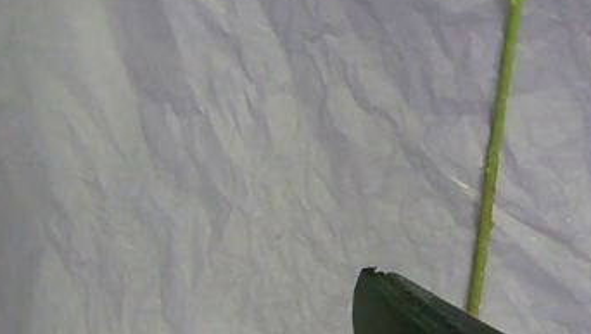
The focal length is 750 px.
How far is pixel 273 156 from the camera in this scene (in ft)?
1.147

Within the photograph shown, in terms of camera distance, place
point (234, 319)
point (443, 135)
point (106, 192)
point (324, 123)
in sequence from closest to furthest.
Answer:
point (106, 192) → point (234, 319) → point (324, 123) → point (443, 135)

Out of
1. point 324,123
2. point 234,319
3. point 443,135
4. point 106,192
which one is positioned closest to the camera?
point 106,192

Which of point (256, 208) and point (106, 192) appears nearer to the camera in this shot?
point (106, 192)

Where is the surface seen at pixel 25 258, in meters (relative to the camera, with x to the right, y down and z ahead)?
(-0.110, 0.037, 0.291)

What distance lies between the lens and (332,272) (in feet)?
1.173

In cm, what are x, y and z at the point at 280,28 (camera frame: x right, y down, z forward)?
(-0.8, -6.4, 35.7)

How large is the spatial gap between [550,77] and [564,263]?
9.5cm

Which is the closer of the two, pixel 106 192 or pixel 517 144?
pixel 106 192

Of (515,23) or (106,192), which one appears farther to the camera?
(515,23)

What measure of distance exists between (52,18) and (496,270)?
0.244 m

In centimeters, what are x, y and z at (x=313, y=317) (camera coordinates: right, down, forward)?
(0.7, 7.0, 35.1)

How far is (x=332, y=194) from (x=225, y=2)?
10.2 centimetres

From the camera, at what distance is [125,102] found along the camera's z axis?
314 millimetres

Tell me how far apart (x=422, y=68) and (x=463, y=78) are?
23mm

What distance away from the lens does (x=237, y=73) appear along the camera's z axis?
343 mm

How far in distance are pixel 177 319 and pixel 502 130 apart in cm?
19.0

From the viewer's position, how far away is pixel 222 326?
33.2 centimetres

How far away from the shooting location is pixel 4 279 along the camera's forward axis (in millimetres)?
287

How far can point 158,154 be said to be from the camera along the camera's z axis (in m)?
0.321

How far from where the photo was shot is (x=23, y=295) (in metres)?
0.289

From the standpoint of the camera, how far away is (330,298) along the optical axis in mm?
355

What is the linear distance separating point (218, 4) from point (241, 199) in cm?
8.9
